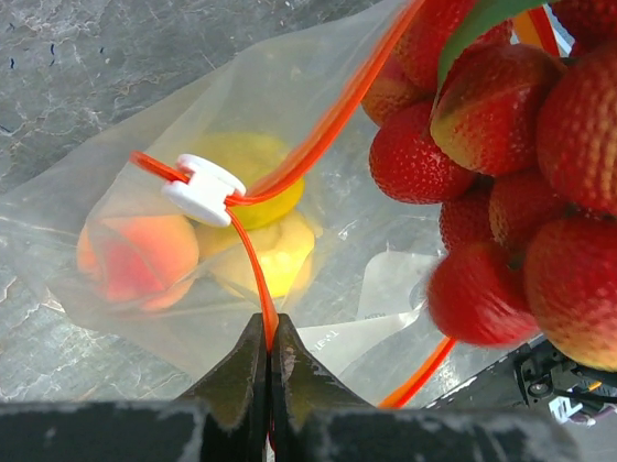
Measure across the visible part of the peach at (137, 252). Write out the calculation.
Actual size ≈ 6.4 cm
Edge pixels: (136, 217), (139, 299)
Size in pixels = sqrt((139 - 136)^2 + (299 - 217)^2) = 82 px
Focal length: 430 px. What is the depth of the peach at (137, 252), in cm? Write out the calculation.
Depth = focal length * actual size / size in pixels = 430 * 6.4 / 82 = 33.6 cm
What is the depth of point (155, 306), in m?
0.34
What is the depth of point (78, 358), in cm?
32.8
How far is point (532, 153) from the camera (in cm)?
10.8
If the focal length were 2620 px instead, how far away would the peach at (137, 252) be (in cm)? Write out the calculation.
Depth = focal length * actual size / size in pixels = 2620 * 6.4 / 82 = 204.5 cm
